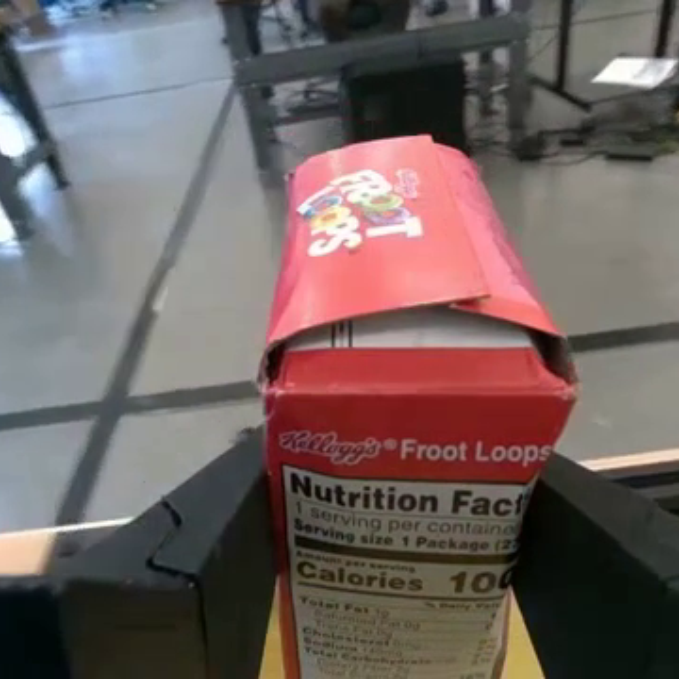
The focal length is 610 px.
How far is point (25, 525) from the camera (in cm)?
142.9
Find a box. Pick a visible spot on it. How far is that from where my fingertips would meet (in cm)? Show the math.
Where the fingertips would meet: pixel (388, 452), depth ~ 11.0 cm
Box: pixel (415, 376), depth ~ 7.1 cm
Ahead = object depth - fingertip depth = 7.1 - 11.0 = -3.9 cm
Right of the fingertips ~ 0.0 cm
Down from the fingertips ~ -1.6 cm
Total distance = sqrt(ahead**2 + right**2 + down**2) = sqrt((-3.9)**2 + 0.0**2 + (-1.6)**2) = 4.2 cm
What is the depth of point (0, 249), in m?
2.67
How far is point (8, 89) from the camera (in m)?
2.93
